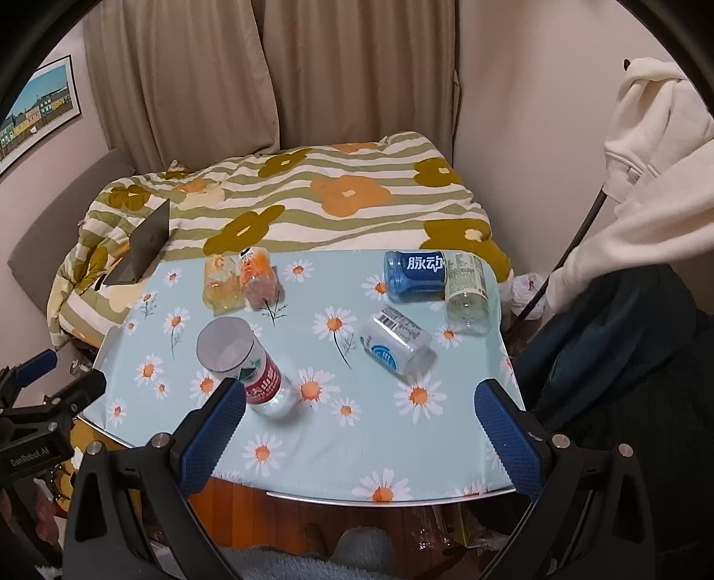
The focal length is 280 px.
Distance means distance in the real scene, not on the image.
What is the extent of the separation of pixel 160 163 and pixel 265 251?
1.691m

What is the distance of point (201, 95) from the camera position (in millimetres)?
1006

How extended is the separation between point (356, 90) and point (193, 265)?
4.283 ft

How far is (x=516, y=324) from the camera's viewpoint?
2.037 feet

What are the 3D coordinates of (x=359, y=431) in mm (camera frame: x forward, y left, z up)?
(293, -2, -148)

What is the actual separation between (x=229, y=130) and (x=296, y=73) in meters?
0.498

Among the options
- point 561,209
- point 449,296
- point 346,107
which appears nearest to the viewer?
point 449,296

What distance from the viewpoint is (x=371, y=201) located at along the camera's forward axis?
2.980 ft

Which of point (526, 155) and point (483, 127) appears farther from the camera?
point (483, 127)

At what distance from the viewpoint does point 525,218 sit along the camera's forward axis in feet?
2.563

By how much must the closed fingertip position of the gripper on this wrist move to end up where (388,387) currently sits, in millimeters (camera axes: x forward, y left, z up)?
(198, -36, -67)

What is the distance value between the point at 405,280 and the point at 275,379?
215 millimetres

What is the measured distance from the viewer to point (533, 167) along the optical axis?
67.5 cm

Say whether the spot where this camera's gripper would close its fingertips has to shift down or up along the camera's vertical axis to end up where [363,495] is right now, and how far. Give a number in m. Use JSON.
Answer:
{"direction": "down", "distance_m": 0.171}

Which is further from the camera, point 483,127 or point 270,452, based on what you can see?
point 483,127

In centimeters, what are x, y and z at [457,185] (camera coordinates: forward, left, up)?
(92.0, -37.8, 44.8)

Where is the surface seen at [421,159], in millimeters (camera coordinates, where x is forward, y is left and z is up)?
(1078, -286, 641)

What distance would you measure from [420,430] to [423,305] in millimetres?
185

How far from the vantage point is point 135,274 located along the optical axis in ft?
2.385

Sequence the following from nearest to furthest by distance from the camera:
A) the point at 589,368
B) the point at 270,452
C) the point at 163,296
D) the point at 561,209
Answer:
1. the point at 589,368
2. the point at 270,452
3. the point at 163,296
4. the point at 561,209

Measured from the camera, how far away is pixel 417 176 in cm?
100.3

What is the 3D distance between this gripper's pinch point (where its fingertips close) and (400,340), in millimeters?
179

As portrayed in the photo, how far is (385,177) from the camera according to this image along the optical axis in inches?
39.96

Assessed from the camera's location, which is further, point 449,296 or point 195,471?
point 449,296

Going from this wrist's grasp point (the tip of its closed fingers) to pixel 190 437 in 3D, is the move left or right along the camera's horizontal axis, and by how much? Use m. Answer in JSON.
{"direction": "left", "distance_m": 0.054}

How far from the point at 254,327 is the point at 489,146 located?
1.139 metres

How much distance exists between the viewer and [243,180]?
1.126 metres
